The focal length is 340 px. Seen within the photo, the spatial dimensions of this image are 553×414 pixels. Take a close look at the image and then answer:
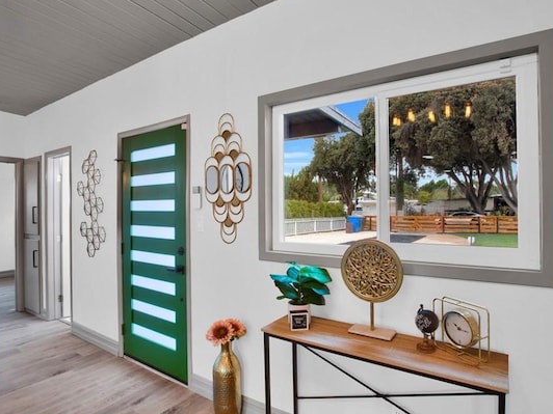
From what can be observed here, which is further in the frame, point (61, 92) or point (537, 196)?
point (61, 92)

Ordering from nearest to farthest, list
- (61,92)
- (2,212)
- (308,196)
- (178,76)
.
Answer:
(308,196)
(178,76)
(61,92)
(2,212)

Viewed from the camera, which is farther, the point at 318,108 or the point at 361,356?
the point at 318,108

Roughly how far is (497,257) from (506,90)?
762mm

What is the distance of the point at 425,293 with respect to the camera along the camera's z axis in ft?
5.33

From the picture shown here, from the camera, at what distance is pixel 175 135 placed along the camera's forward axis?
274 centimetres

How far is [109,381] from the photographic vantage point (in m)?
2.74

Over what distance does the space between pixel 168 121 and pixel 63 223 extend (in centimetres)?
269

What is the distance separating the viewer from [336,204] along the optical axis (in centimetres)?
206

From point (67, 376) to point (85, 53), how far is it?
2.70 meters

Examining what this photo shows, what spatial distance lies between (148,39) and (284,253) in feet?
6.37

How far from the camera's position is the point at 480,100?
160cm

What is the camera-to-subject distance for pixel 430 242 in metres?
1.72

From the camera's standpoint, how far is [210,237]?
97.6 inches

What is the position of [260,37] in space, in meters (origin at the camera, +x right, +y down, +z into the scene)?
(-0.10, -1.10, 2.20)

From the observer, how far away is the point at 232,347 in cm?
236

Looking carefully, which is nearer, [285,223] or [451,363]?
[451,363]

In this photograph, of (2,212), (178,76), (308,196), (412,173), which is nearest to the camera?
(412,173)

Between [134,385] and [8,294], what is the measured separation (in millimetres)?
4374

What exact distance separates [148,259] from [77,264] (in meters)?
1.31

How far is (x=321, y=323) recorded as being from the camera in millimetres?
1844

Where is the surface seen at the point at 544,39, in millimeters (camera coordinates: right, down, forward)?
(1082, -676, 1360)

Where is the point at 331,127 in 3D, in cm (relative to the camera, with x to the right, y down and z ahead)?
(33, -49, 205)
